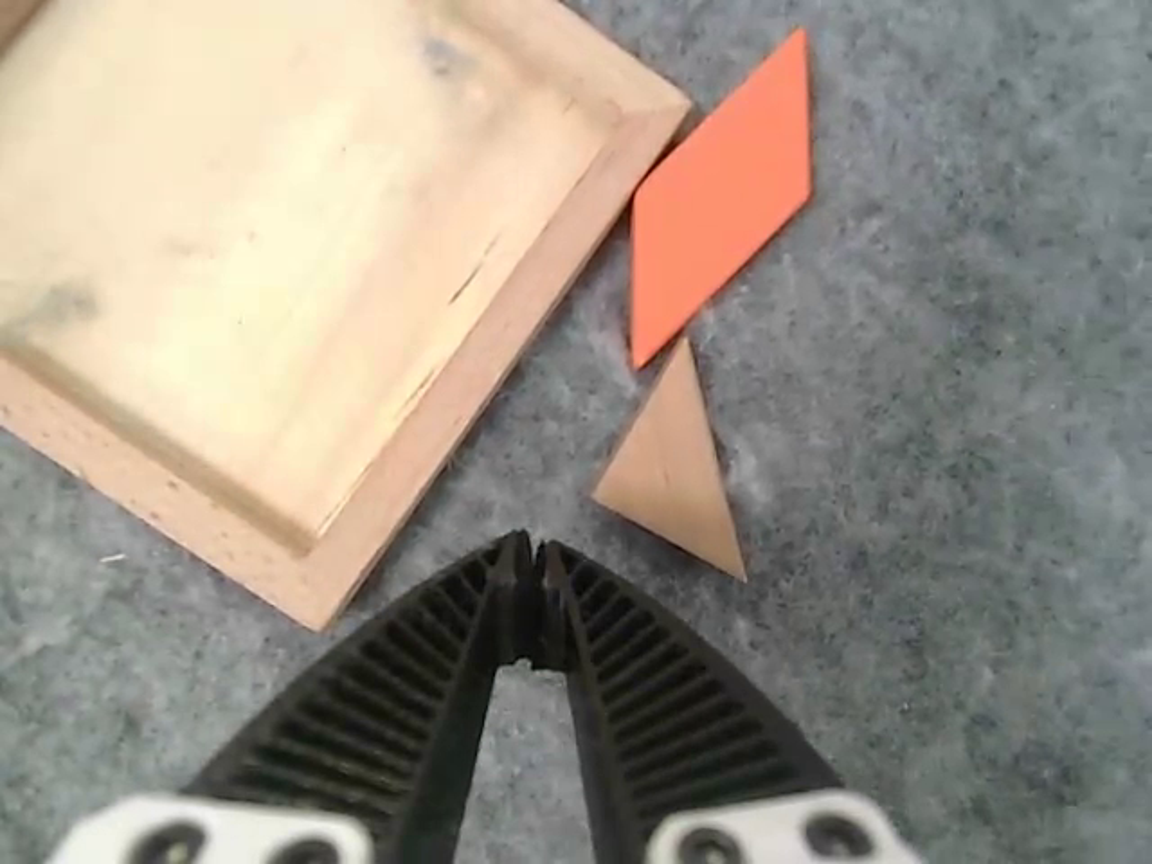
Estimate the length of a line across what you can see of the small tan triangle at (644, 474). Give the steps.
True size ≈ 2.4 cm
Edge pixels: (594, 487), (716, 458)
Size in the image = sqrt((716 - 594)^2 + (487 - 458)^2) = 125 px
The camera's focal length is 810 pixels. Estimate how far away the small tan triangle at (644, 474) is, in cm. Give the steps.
Depth = focal length * true size / size in the image = 810 * 2.4 / 125 = 15.6 cm
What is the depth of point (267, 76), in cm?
15.6
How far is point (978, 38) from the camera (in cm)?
17.4
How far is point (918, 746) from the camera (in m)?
0.163
